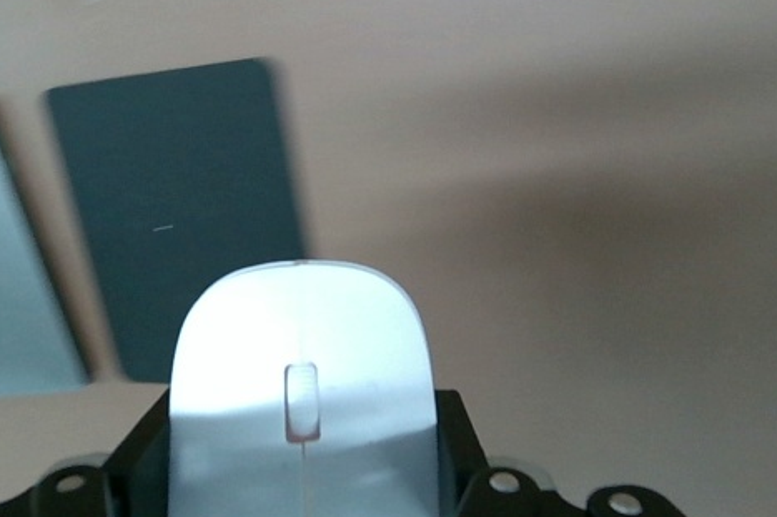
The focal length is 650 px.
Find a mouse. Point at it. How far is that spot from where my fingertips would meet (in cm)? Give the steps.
Where the fingertips would meet: pixel (310, 418), depth ~ 16.4 cm
Mouse: pixel (303, 441), depth ~ 12.9 cm
Forward = object depth - fingertip depth = 12.9 - 16.4 = -3.5 cm
Right of the fingertips ~ 0.1 cm
Down from the fingertips ~ -0.9 cm
Straight-line distance = sqrt(forward**2 + right**2 + down**2) = sqrt((-3.5)**2 + 0.1**2 + (-0.9)**2) = 3.6 cm
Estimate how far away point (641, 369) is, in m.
0.348
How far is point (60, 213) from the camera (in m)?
0.429
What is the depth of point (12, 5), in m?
0.393
